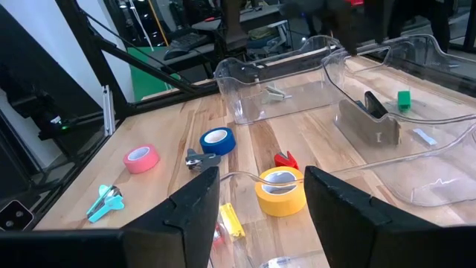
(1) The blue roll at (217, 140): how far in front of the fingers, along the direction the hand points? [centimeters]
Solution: 31.0 cm
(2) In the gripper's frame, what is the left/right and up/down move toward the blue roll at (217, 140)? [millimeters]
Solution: left by 57 mm / down by 107 mm
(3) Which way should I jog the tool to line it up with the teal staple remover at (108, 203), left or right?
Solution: left
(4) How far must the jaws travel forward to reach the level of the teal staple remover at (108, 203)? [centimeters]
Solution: 20.1 cm
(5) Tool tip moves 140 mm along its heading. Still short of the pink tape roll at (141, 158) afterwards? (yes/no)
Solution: yes
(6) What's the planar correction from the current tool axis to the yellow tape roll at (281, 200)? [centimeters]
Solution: right by 3.2 cm / down by 10.6 cm
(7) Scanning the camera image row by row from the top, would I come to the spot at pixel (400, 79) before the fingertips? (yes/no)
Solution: yes
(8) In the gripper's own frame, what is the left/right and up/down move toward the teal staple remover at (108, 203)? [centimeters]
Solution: left by 21.1 cm / down by 16.5 cm
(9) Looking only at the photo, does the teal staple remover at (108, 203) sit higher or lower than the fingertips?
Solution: lower
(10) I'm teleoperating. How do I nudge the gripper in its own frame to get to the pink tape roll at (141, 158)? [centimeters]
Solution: left by 19.2 cm / down by 13.5 cm / forward by 29.1 cm
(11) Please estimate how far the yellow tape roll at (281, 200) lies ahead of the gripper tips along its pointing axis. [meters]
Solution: 0.128 m
